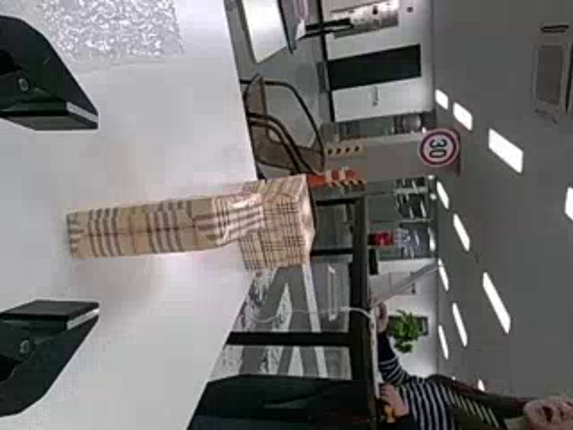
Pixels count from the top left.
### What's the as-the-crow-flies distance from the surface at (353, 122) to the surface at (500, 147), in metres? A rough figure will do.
3.2 meters.

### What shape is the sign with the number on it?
Round

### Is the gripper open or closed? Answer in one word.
Open

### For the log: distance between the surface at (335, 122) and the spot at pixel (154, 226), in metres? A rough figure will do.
7.9 meters.

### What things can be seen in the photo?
A plaid-patterned item on a white table, two black gripper fingers, a chair, a round number sign, a green plant, ceiling lights and a person in a striped top.

